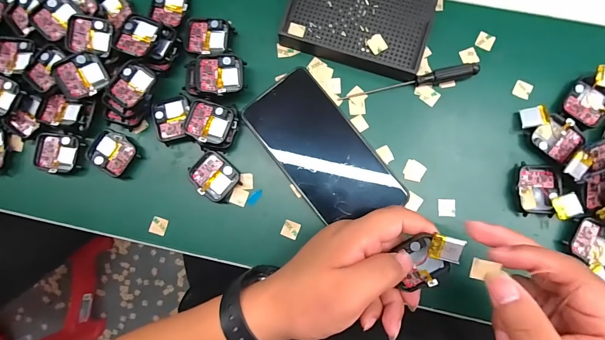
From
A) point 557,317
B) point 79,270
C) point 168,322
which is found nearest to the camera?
point 557,317

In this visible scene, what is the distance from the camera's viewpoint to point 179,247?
31.9 cm

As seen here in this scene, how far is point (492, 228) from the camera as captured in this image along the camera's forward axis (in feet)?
0.787

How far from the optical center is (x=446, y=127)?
32.1 cm

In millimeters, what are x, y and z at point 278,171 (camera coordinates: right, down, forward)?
(-23, 1, 310)

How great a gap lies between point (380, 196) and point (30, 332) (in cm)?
127.3

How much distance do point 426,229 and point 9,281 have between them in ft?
2.513

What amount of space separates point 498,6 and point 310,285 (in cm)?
32.2

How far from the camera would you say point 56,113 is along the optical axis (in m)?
0.315

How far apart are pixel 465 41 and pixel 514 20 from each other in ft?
0.168

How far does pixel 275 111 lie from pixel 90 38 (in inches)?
7.55

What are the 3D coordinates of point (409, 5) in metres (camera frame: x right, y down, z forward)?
(0.103, -0.159, 0.319)

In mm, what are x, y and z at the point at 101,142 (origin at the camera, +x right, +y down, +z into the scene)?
(-195, -27, 319)

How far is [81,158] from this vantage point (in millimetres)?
318

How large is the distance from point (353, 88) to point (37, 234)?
2.172 ft

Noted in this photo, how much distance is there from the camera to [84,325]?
0.931 meters

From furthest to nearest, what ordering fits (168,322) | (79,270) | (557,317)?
(79,270) > (168,322) > (557,317)

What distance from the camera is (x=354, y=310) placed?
218 mm

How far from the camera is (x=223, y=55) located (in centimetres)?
30.6

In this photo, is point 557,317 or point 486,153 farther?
point 486,153

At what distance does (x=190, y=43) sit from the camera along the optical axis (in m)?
0.319

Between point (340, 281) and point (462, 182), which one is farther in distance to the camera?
point (462, 182)

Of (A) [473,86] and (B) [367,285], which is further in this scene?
(A) [473,86]
